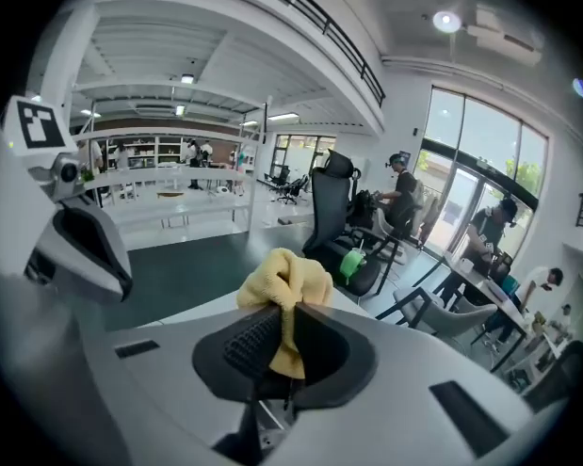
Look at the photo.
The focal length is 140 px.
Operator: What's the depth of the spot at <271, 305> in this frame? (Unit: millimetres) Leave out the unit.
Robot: 100
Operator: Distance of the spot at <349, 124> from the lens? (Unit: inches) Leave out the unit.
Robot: 134.3
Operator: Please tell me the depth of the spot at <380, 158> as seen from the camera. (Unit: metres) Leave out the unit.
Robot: 3.146
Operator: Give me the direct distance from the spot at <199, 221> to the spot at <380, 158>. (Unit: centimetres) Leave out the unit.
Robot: 441.1
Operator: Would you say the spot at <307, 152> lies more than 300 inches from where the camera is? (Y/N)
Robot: N
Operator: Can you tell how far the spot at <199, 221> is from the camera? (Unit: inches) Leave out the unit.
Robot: 83.6
